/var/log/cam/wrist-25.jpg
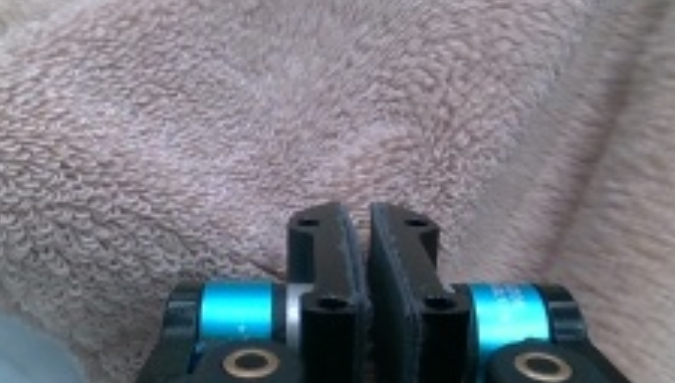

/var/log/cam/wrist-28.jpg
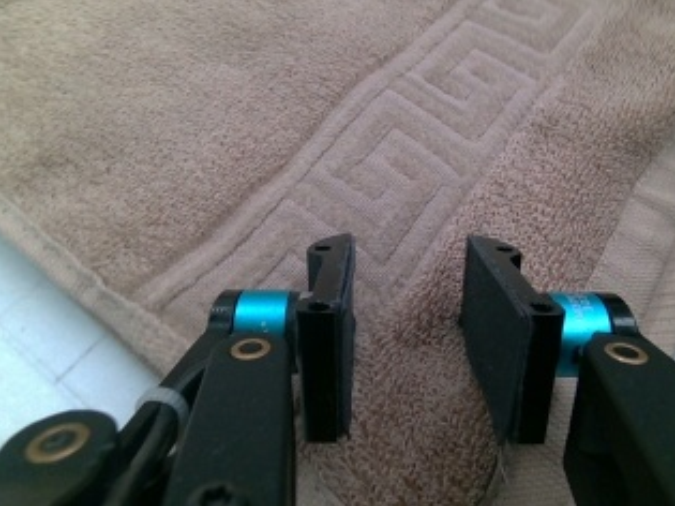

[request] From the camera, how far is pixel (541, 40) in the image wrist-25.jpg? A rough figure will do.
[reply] Pixel (541, 40) in the image wrist-25.jpg is at a depth of 0.16 meters.
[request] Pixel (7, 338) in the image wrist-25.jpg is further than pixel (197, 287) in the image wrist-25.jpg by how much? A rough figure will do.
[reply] From the viewpoint, pixel (7, 338) in the image wrist-25.jpg is farther than pixel (197, 287) in the image wrist-25.jpg by approximately 0.04 meters.
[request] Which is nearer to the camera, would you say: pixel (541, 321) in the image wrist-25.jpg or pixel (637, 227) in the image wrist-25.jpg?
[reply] Between pixel (541, 321) in the image wrist-25.jpg and pixel (637, 227) in the image wrist-25.jpg, the one closer to the camera is pixel (541, 321) in the image wrist-25.jpg.
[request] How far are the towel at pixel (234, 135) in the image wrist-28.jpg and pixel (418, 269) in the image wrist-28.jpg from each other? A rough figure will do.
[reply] The towel at pixel (234, 135) in the image wrist-28.jpg and pixel (418, 269) in the image wrist-28.jpg are 0.07 meters apart.
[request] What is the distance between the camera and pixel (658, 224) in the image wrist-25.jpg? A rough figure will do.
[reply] In camera coordinates, pixel (658, 224) in the image wrist-25.jpg has a depth of 0.15 meters.
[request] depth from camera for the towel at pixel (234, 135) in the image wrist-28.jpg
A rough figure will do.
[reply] The distance from the camera to the towel at pixel (234, 135) in the image wrist-28.jpg is 0.14 meters.
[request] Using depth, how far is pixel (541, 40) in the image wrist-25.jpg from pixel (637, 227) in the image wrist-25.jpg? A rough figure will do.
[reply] The estimated distance from pixel (637, 227) in the image wrist-25.jpg to pixel (541, 40) in the image wrist-25.jpg is 0.05 meters.
